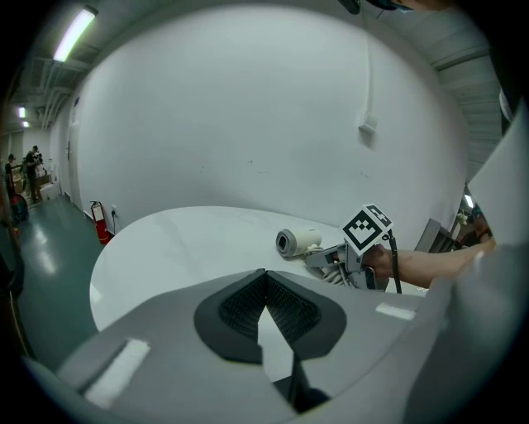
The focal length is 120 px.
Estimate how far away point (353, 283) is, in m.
0.206
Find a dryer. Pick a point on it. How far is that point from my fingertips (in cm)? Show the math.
Where the fingertips would meet: pixel (272, 266), depth ~ 11.0 cm
Dryer: pixel (297, 241), depth ~ 30.1 cm
Forward = object depth - fingertip depth = 30.1 - 11.0 = 19.1 cm
Right of the fingertips ~ 7.9 cm
Down from the fingertips ~ 2.8 cm
Straight-line distance = sqrt(forward**2 + right**2 + down**2) = sqrt(19.1**2 + 7.9**2 + 2.8**2) = 20.9 cm
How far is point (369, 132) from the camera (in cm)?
46.9
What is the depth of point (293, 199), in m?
0.621
